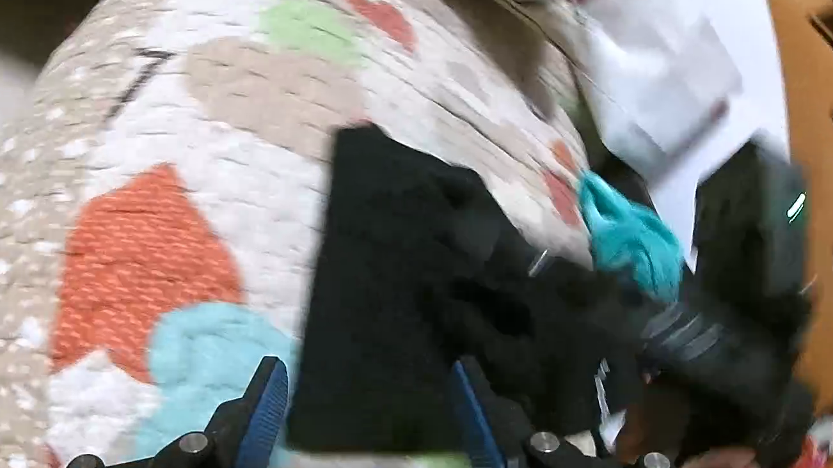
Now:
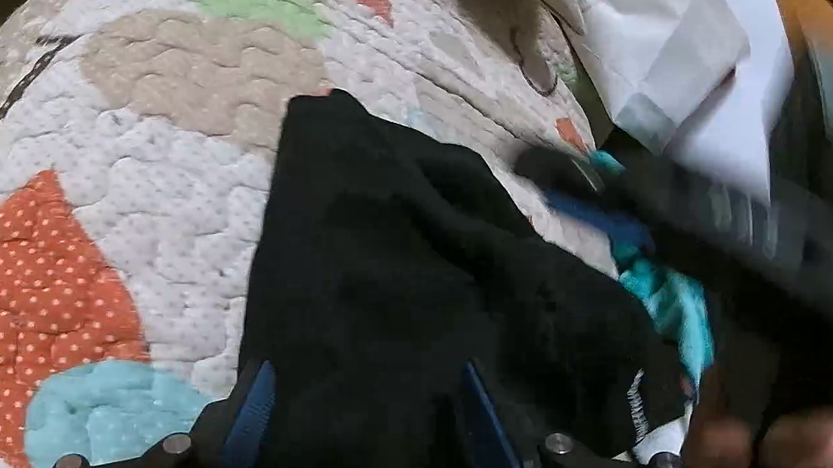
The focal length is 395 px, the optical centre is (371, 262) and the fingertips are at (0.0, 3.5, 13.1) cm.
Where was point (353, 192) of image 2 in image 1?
[386, 201]
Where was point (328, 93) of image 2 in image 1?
[367, 124]
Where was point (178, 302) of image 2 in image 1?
[266, 265]
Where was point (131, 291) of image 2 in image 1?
[233, 254]
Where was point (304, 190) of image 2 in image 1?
[351, 196]
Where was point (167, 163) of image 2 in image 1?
[254, 166]
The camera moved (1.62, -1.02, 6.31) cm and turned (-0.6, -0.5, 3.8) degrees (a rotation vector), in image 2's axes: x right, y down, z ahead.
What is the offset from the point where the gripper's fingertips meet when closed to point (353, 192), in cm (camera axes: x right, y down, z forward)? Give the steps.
Same point in image 1: (386, 201)
Lens distortion: small
Without the rotation = (386, 201) rotated by (0.6, 0.5, -3.8) degrees = (385, 196)
Parallax in x = 385 − 353 = 32 px
Pixels from centre = 385 − 371 = 14 px
Depth = (focal length × move right − pixels from centre × move ahead) ÷ parallax = (395 × 1.62 − 14 × 6.31) ÷ 32 = (639.9 − 88.34) ÷ 32 = 551.56 ÷ 32 = 17.2 cm
Right of the camera = (x − centre x) × depth ÷ focal length = (353 − 371) × 17.2 ÷ 395 = -0.8 cm
Down from the camera = (y − centre y) × depth ÷ focal length = (192 − 262) × 17.2 ÷ 395 = -3.0 cm
From the fingertips = (right, down, depth) − fingertips = (-0.8, -3.0, 17.2) − (0.0, 3.5, 13.1) = (-0.8, -6.5, 4.1) cm
If I closed now, would that point be between the fingertips? no
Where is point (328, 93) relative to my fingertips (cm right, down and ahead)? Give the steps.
Same point in image 1: (367, 124)
Lens distortion: small
Without the rotation = (367, 124) rotated by (0.6, 0.5, -3.8) degrees = (361, 120)
Parallax in x = 361 − 328 = 33 px
Pixels from centre = 361 − 371 = -10 px
Depth = (focal length × move right − pixels from centre × move ahead) ÷ parallax = (395 × 1.62 − (-10) × 6.31) ÷ 33 = (639.9 − (-63.1)) ÷ 33 = 703 ÷ 33 = 21.3 cm
Right of the camera ≈ -2.5 cm
Down from the camera ≈ -9.8 cm
From the fingertips = (right, down, depth) − fingertips = (-2.5, -9.8, 21.3) − (0.0, 3.5, 13.1) = (-2.5, -13.3, 8.2) cm
If I closed now, would that point be between the fingertips? no
